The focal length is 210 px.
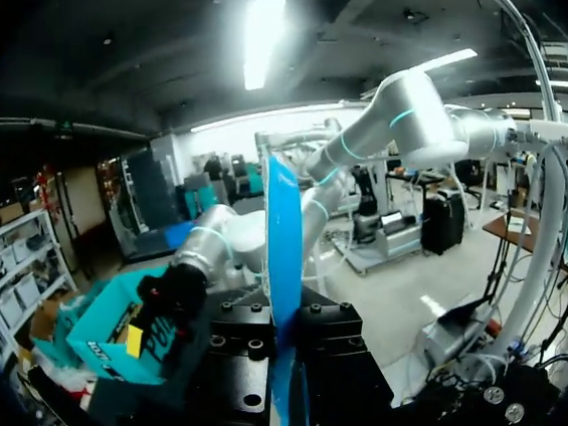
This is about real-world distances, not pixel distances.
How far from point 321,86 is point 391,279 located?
466.8 centimetres

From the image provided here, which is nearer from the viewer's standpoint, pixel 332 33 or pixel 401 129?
pixel 401 129

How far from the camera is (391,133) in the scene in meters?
0.333

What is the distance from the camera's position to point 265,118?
456.9 centimetres

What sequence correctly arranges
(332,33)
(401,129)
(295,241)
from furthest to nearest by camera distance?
(332,33) → (401,129) → (295,241)

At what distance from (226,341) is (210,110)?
5.179 metres

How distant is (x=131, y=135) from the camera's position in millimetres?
3508

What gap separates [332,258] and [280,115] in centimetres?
371.1

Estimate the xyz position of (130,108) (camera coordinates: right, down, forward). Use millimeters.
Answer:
(-3065, -2074, 3021)

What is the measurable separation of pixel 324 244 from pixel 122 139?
14.721 ft

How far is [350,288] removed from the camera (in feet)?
5.398

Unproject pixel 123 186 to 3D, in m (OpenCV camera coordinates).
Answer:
(-3.071, -0.498, 3.193)

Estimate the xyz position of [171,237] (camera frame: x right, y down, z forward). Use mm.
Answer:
(-865, 191, 1470)

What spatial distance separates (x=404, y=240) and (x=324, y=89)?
14.045 ft

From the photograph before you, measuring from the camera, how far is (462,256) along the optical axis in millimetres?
1508

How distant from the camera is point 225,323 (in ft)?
0.234

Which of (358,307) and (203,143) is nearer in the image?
(358,307)

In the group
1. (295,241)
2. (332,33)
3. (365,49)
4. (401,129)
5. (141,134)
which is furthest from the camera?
(141,134)

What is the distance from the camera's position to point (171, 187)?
1731mm

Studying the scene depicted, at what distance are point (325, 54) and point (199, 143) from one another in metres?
3.292

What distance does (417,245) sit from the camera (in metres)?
1.849

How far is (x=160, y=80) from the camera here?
284.4 centimetres
